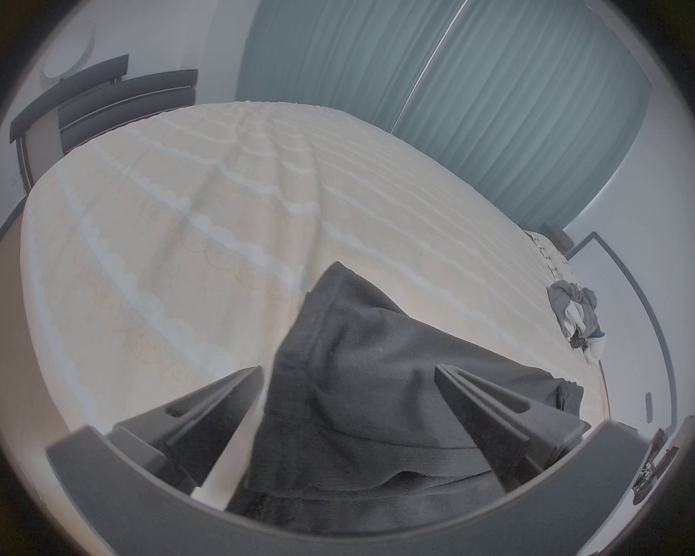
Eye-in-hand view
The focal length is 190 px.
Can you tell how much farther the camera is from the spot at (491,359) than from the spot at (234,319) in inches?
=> 1.9
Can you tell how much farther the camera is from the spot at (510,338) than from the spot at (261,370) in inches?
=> 4.3
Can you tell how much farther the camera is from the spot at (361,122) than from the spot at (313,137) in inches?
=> 18.5
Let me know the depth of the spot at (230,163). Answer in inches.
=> 7.4
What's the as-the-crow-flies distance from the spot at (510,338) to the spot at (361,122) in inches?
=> 44.2
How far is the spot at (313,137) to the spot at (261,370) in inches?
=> 17.9
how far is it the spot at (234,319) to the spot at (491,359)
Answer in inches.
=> 8.9
